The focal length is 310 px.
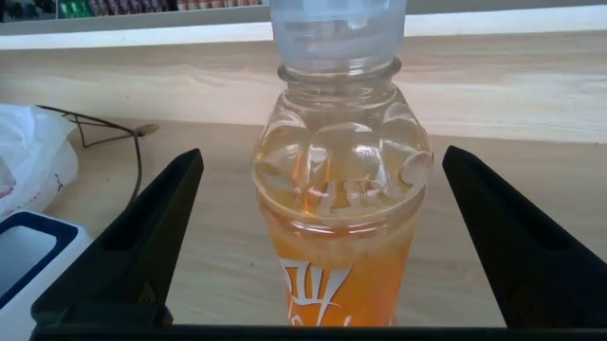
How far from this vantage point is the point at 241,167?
1.253ft

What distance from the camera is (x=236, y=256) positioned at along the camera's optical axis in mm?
267

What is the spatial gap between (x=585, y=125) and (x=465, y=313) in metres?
0.26

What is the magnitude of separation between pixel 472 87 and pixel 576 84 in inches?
3.55

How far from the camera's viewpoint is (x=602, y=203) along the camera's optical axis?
0.891 feet

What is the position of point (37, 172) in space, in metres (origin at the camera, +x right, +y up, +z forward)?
(-0.301, -0.003, 0.357)

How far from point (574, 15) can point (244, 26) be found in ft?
0.91

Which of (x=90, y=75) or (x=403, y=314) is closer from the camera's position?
(x=403, y=314)

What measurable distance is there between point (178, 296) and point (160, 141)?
0.948ft

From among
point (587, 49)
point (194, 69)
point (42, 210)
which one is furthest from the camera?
point (194, 69)

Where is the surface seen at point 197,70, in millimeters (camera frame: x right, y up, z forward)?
(-147, 143, 445)

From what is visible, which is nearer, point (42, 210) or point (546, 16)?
point (546, 16)

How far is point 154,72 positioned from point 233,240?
1.075 feet

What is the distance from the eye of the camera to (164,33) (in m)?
0.34

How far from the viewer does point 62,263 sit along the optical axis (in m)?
0.22

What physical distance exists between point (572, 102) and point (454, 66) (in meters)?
0.12

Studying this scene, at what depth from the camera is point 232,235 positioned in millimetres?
288

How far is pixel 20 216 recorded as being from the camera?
25.8 centimetres

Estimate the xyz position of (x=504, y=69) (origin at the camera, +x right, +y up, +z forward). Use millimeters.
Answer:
(208, 103, 314)

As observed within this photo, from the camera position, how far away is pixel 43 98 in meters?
0.61

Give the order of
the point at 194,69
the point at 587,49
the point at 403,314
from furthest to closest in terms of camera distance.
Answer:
the point at 194,69 → the point at 587,49 → the point at 403,314

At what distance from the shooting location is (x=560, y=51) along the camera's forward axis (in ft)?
0.95

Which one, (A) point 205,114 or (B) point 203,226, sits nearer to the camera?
(B) point 203,226
